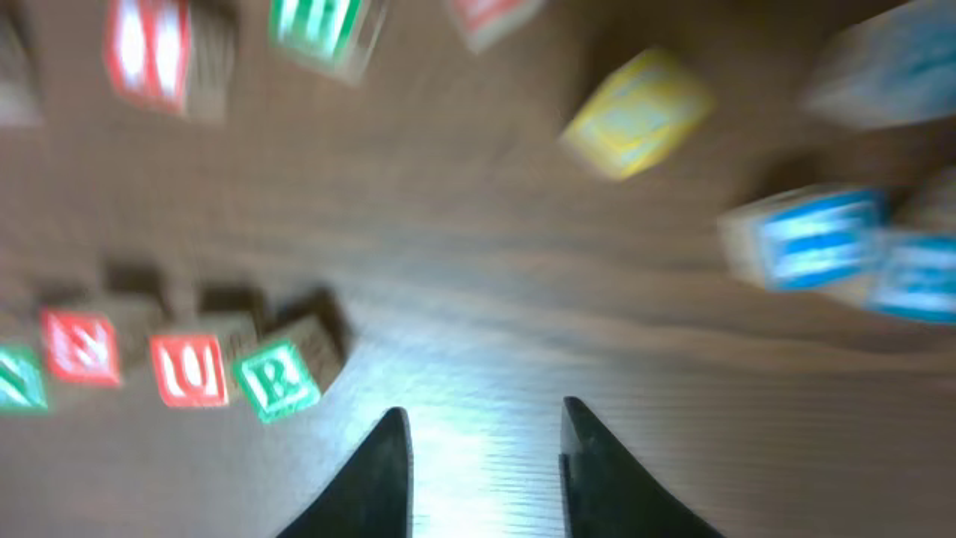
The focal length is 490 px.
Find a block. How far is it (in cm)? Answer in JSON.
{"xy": [649, 105], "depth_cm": 16.8}
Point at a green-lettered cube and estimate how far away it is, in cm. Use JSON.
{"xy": [24, 389], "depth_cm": 21.0}
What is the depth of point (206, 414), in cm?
24.1
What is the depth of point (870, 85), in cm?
16.5
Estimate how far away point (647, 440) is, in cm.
22.6
